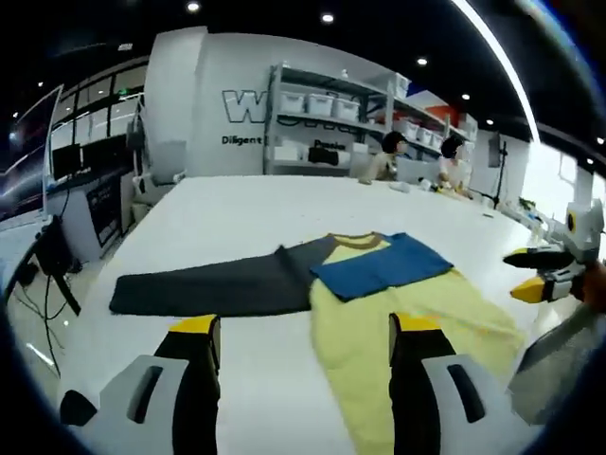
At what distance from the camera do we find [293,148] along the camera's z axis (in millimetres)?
2049

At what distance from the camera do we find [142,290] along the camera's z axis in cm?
21.9

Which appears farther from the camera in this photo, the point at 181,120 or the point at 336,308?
the point at 181,120

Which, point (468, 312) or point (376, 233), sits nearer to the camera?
point (468, 312)

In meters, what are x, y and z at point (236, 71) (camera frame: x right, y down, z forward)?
(-0.908, -1.990, 1.874)

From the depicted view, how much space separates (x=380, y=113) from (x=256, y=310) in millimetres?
3380

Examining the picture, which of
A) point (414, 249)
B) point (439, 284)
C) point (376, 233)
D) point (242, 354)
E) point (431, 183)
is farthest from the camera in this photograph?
point (431, 183)

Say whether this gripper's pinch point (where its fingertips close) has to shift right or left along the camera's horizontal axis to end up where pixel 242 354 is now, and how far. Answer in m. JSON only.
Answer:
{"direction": "left", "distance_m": 0.067}

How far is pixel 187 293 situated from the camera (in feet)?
0.795

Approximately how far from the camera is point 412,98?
9.586 ft

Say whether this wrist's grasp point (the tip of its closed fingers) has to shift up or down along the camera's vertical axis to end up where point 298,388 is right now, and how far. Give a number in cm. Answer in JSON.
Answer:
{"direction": "down", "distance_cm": 10.5}

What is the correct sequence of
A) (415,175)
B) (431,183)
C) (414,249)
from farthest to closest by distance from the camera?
1. (415,175)
2. (431,183)
3. (414,249)

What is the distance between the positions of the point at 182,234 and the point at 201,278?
0.575 feet

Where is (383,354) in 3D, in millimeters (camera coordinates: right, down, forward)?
(89, 147, 189)

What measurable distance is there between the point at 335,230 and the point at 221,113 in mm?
2426

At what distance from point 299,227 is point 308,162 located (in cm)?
179.0

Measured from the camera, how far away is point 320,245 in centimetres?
40.7

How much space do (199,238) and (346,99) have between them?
9.845 ft

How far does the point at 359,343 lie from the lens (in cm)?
20.4

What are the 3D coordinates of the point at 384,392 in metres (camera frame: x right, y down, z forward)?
(0.079, 0.169, 0.142)

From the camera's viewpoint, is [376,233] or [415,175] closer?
[376,233]

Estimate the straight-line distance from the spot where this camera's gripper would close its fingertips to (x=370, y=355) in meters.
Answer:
0.137

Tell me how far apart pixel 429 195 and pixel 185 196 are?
4.408ft

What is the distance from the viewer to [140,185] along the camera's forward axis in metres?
1.593

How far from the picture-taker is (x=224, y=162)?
235.2 cm

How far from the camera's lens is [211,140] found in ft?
7.117

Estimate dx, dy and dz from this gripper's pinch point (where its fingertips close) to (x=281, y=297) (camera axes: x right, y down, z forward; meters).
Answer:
(-0.033, 0.046, 0.144)
